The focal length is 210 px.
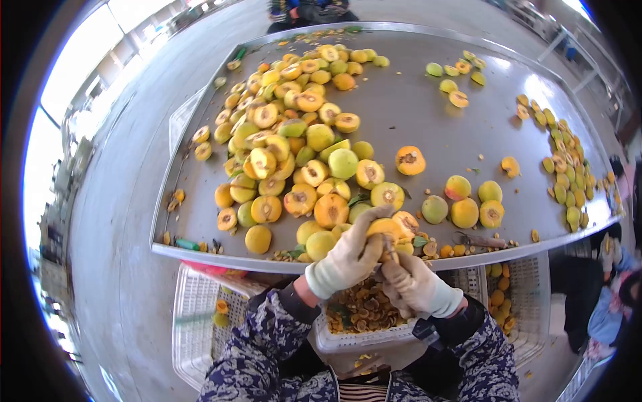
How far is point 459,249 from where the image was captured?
15.13 inches

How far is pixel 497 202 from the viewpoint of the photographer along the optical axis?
0.373 metres

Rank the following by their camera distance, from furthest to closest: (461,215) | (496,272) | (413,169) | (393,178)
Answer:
(496,272) > (393,178) > (413,169) > (461,215)

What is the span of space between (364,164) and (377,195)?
7.4cm

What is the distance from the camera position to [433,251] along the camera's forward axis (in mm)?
382

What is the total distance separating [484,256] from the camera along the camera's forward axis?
0.340m

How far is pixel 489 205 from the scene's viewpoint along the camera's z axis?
377 mm

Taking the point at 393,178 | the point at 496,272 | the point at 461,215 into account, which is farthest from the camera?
the point at 496,272

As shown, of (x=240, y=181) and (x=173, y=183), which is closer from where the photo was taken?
(x=240, y=181)

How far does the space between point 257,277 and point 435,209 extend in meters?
0.752

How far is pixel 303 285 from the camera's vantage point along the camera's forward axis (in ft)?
0.946

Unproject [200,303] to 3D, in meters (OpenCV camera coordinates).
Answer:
(-0.575, 0.417, 0.643)

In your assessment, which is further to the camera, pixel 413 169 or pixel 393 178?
pixel 393 178

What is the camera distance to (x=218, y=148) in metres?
0.570

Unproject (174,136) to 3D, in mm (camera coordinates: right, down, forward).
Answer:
(-954, -393, 877)

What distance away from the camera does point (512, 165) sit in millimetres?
403

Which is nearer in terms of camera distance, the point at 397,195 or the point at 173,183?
the point at 397,195

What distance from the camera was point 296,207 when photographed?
419 mm

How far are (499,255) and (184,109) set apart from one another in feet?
5.541

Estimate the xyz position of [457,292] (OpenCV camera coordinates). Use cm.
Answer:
(17.6, 13.0, 24.3)

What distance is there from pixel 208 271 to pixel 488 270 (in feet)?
3.490

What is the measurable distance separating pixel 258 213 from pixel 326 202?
151 millimetres

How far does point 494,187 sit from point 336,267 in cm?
42.6
